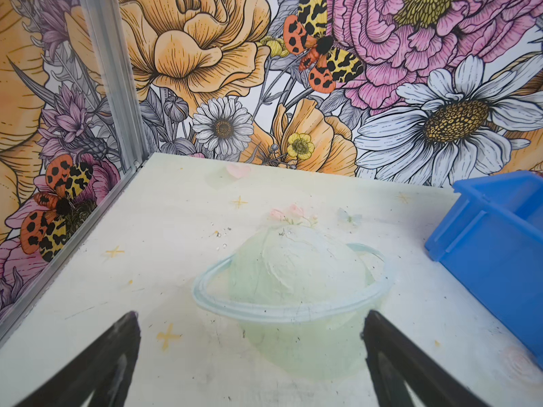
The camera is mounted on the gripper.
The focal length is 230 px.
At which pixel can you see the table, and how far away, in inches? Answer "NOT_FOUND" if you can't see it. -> (x=146, y=268), 11 inches
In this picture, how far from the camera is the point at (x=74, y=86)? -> 12 inches
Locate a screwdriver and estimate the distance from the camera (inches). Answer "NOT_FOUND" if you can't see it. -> NOT_FOUND
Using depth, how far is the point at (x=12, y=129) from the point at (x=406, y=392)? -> 16 inches
